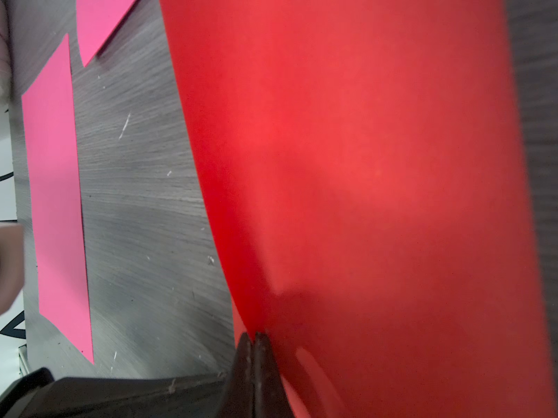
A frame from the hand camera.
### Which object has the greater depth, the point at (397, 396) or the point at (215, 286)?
the point at (215, 286)

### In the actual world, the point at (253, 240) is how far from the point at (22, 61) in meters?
about 0.44 m

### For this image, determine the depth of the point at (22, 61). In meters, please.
about 0.29 m

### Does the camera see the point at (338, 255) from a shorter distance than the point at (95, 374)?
yep

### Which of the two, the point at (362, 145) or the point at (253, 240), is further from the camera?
the point at (253, 240)

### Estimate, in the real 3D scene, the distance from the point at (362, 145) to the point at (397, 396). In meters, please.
about 0.07 m

